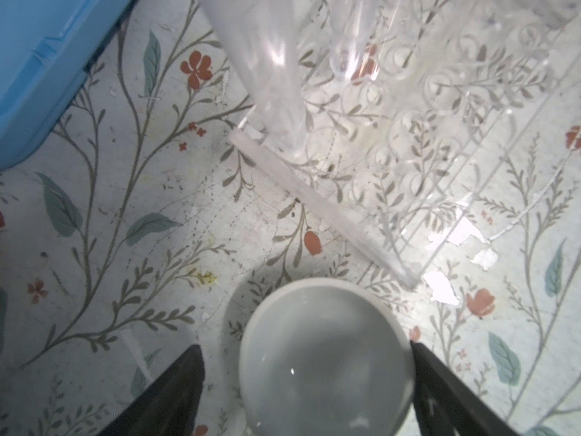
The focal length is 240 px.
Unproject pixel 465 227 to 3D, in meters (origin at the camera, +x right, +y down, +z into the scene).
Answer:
(0.080, 0.004, 0.107)

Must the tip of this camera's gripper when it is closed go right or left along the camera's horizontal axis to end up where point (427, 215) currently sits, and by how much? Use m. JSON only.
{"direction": "right", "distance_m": 0.058}

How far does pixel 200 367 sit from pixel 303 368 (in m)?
0.040

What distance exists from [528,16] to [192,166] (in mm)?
166

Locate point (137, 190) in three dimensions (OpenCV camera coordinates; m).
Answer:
(-0.072, -0.012, 0.121)

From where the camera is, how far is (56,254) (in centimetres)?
12.5

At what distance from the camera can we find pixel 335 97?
112 millimetres

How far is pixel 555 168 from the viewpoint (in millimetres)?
103

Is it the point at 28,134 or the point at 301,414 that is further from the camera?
the point at 28,134

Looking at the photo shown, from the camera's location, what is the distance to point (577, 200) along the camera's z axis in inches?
4.01

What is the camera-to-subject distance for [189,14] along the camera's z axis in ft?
0.392

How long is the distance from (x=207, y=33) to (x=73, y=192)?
3.76 inches

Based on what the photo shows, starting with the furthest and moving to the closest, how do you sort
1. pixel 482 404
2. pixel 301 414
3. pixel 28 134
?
pixel 28 134 > pixel 301 414 > pixel 482 404

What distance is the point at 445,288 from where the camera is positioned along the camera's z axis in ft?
0.352

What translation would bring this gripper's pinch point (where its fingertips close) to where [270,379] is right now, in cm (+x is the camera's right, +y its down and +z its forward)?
(-1.2, 0.6, -0.1)

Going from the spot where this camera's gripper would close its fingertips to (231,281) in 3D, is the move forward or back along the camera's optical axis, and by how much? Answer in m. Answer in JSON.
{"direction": "forward", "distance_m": 0.023}

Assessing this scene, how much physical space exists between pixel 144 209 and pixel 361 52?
0.403 feet

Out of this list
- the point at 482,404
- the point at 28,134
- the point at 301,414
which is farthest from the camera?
the point at 28,134

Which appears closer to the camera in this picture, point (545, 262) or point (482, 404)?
point (482, 404)

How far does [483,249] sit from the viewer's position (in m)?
0.106

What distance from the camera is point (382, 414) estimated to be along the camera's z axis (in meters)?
0.085

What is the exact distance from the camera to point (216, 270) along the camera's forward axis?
117 millimetres

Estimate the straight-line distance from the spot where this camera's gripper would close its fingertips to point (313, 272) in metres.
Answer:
0.034

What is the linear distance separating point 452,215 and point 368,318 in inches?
2.37

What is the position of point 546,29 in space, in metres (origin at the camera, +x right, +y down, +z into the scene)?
(0.116, -0.079, 0.103)

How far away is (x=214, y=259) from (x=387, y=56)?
11.9 cm
